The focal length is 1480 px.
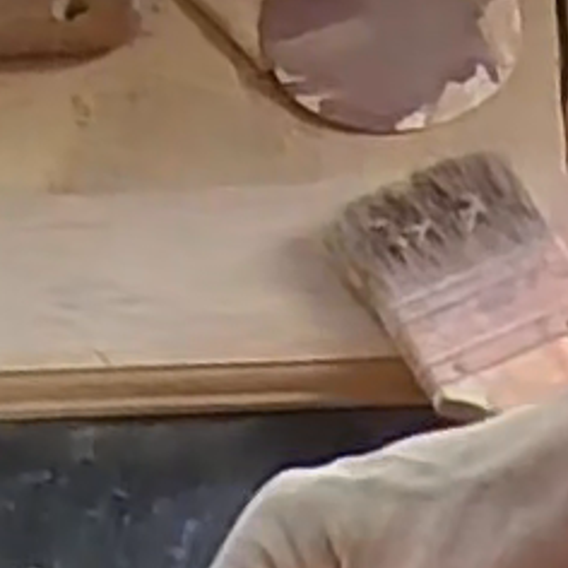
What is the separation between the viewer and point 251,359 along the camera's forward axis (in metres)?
0.463

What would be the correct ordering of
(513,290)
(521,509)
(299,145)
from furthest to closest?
(299,145) → (513,290) → (521,509)

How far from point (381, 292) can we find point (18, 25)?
20.4cm

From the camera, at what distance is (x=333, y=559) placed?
33.3cm

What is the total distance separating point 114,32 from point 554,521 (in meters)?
0.326

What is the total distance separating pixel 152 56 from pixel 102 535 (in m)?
0.210

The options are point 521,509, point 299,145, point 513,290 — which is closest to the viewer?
point 521,509

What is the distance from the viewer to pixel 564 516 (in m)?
0.317

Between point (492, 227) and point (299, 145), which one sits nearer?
point (492, 227)

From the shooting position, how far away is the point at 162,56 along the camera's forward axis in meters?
0.578

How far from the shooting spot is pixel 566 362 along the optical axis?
0.441 metres

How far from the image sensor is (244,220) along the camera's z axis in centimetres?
49.2

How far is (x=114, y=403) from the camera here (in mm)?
466

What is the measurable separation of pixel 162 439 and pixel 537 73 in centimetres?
20.9

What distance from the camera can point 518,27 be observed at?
0.569 m

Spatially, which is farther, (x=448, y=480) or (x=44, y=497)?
(x=44, y=497)

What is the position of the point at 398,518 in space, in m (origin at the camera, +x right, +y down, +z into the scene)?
(0.025, 0.051, 0.326)

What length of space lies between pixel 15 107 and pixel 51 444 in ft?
0.534

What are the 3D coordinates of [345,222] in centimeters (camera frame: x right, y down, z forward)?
(1.9, -2.0, 47.2)

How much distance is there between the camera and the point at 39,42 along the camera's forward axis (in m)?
0.575

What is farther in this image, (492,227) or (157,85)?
(157,85)

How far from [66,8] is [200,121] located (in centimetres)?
7.2

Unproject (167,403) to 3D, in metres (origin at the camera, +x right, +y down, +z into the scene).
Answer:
(-0.037, 0.037, 0.464)
